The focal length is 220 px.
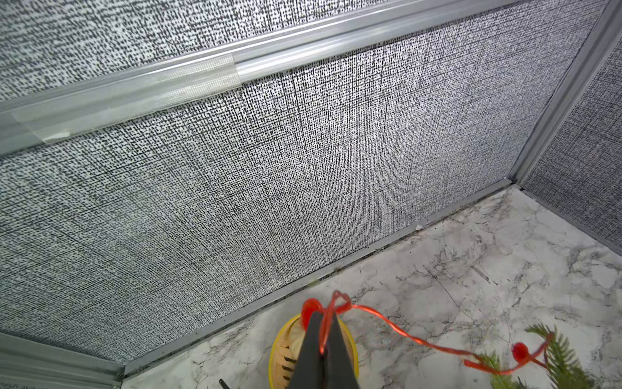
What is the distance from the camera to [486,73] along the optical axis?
413 millimetres

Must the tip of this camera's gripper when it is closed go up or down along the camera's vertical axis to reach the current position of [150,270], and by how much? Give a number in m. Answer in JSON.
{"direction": "down", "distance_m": 0.070}

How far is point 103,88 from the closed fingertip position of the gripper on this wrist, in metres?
0.25

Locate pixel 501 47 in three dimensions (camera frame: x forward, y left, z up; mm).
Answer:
(388, -328, 253)

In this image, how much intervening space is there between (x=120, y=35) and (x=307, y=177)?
0.28 m

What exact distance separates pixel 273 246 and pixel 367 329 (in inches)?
10.07

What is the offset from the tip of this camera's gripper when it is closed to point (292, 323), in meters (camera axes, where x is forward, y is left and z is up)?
(0.334, 0.051, -0.181)

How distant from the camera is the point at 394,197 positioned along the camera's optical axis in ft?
1.78

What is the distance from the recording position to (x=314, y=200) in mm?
443

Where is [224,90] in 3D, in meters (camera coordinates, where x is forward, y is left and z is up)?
(0.229, 0.098, 0.107)

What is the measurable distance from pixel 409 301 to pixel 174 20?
574mm

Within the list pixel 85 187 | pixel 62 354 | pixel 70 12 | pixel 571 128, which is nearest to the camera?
pixel 70 12

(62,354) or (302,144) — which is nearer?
(302,144)

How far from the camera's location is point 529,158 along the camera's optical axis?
0.63 metres

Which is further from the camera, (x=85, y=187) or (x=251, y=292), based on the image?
(x=251, y=292)

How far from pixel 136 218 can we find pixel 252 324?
318 mm

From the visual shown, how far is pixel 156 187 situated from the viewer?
0.30 metres

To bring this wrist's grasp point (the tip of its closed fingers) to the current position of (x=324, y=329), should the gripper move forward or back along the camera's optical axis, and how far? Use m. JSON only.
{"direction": "back", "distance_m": 0.022}

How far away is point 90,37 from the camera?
19.5 centimetres

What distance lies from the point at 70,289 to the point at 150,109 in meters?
0.34

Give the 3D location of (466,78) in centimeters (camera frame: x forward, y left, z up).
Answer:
(40.3, -27.6, 20.8)

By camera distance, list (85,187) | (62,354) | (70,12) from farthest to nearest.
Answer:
1. (62,354)
2. (85,187)
3. (70,12)

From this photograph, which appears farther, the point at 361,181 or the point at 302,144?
the point at 361,181

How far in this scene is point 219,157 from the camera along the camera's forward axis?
12.45 inches

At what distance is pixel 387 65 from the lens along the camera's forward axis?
1.075ft

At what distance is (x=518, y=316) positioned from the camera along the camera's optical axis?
43.7 cm

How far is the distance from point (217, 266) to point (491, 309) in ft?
1.88
